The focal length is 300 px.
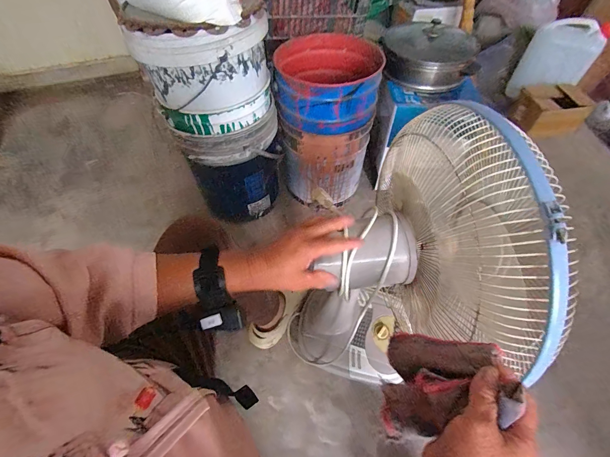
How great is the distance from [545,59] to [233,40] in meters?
1.415

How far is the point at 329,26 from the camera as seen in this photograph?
3.126 ft

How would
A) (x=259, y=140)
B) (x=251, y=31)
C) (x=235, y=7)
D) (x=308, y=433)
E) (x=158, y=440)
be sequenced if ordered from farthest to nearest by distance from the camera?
(x=259, y=140) → (x=308, y=433) → (x=251, y=31) → (x=235, y=7) → (x=158, y=440)

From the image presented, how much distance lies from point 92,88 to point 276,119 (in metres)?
1.340

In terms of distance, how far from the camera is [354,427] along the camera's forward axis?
702mm

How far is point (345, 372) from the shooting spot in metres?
0.724

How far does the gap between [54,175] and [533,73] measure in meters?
2.124

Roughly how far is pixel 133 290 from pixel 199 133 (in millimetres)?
512

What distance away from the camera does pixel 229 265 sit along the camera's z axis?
35.9 centimetres

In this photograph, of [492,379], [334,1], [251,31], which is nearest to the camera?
[492,379]

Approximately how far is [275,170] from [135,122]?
0.810 m

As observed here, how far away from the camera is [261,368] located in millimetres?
776

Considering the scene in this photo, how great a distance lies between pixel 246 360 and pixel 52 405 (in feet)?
2.169

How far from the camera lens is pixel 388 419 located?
0.334 m

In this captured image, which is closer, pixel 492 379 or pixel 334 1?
pixel 492 379

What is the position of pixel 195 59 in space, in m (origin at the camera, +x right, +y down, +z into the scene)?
(-0.217, -0.335, 0.602)

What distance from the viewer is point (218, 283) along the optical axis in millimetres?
359

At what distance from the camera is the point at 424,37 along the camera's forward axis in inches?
36.65

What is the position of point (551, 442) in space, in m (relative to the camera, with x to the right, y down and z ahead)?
(0.538, 0.468, 0.663)

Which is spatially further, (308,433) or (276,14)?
(276,14)

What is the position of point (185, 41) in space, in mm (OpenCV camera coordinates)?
(-226, -356, 578)

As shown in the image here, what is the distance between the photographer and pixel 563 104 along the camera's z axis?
1.266 meters

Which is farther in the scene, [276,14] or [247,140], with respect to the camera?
[276,14]
